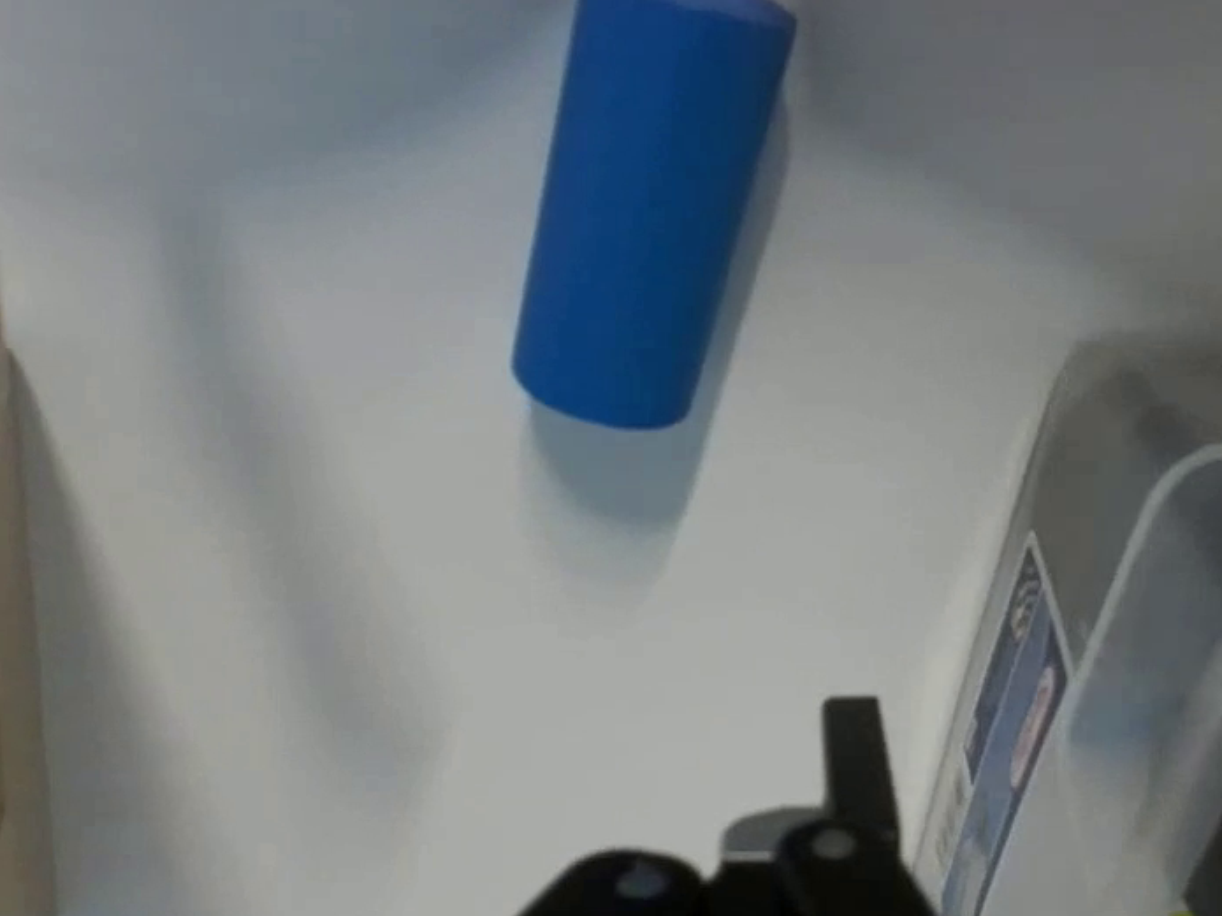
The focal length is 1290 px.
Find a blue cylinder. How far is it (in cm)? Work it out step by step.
Position in the image: (679, 55)
Edge pixels: (548, 171), (741, 224)
Span in pixels = sqrt((741 - 548)^2 + (224 - 171)^2) = 200 px
Actual span ≈ 2.9 cm
Depth = focal length * actual span / span in pixels = 1290 * 2.9 / 200 = 18.7 cm
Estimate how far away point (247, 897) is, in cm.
29.3
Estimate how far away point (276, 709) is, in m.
0.263
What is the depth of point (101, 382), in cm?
21.7
